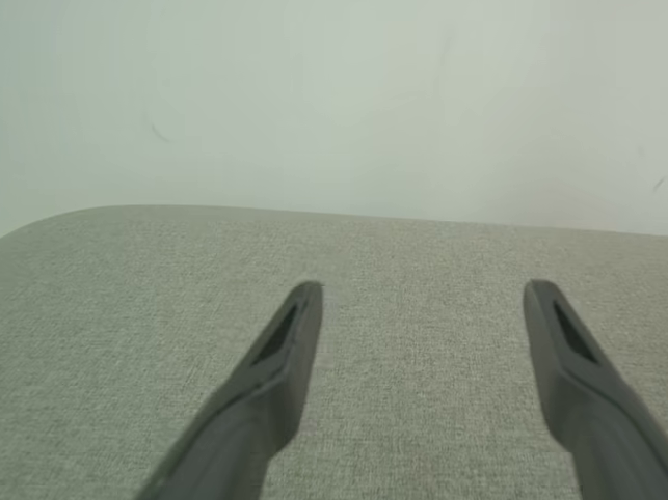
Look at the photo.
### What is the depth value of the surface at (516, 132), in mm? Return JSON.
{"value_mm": 512}

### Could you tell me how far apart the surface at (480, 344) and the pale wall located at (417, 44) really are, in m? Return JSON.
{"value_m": 0.349}

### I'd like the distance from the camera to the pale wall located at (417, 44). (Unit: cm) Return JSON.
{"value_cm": 49.0}

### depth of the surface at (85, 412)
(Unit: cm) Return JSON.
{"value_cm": 22.8}

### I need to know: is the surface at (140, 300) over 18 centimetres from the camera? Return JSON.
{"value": true}

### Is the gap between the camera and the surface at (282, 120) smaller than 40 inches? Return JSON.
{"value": true}

